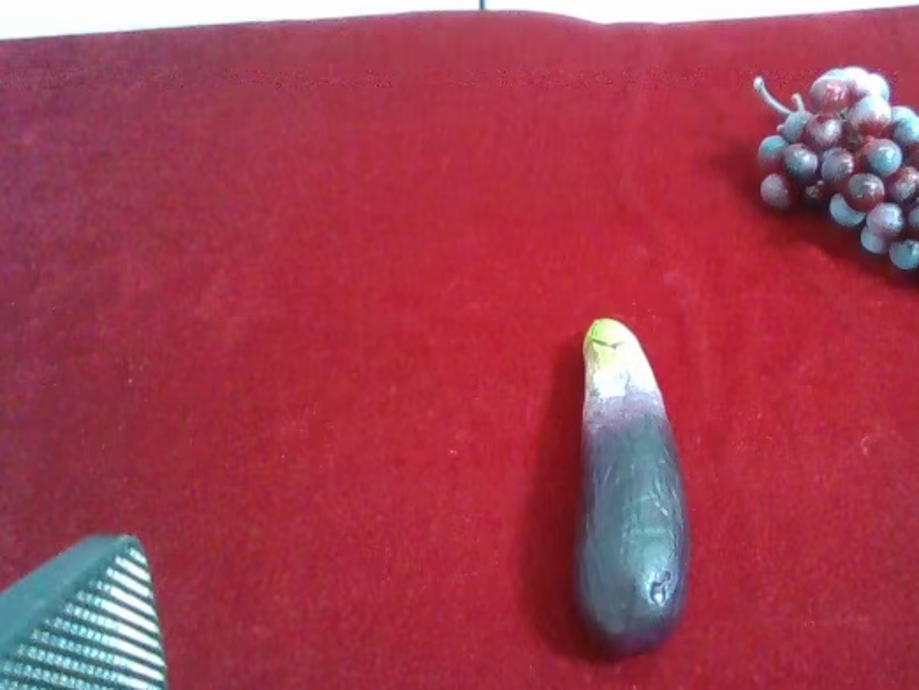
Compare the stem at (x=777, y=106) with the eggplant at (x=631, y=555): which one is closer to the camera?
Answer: eggplant
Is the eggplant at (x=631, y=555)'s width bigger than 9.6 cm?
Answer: No
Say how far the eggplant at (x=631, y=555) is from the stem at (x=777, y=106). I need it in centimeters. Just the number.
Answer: 28.3
